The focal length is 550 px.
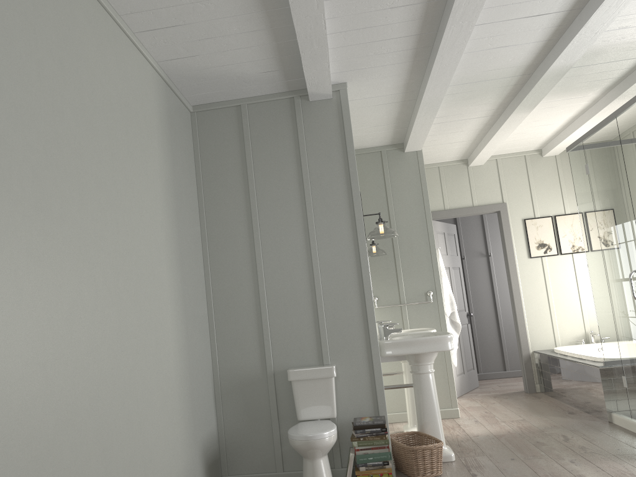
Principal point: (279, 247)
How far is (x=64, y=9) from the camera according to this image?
2.28 m

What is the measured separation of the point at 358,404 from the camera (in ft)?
12.3

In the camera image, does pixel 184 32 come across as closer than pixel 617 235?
Yes

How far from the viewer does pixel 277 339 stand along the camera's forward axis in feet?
12.7

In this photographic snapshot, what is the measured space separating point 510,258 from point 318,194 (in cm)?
346

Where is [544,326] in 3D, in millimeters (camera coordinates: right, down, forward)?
(3024, 906, 6270)

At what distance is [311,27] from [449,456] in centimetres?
303

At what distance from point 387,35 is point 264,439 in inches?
109

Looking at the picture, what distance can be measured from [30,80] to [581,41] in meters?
3.30

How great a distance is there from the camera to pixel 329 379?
368cm

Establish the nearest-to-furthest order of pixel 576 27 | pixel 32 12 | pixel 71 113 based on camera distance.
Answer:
1. pixel 32 12
2. pixel 71 113
3. pixel 576 27

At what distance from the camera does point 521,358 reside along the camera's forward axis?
247 inches

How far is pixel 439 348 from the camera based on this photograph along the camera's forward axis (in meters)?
3.88

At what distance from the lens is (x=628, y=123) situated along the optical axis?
380 cm

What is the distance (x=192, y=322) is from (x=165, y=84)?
1.56 meters

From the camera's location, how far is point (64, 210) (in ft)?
6.84

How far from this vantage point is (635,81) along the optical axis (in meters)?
4.34

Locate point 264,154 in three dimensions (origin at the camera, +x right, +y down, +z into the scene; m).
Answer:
(-0.11, -0.68, 4.04)

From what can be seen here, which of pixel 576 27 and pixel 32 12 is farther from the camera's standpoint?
pixel 576 27

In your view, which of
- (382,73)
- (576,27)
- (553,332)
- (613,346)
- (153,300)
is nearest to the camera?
(153,300)

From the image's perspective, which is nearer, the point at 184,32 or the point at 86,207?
the point at 86,207

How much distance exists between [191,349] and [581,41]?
3164 mm

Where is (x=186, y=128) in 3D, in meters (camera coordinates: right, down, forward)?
(-0.67, -0.86, 3.98)
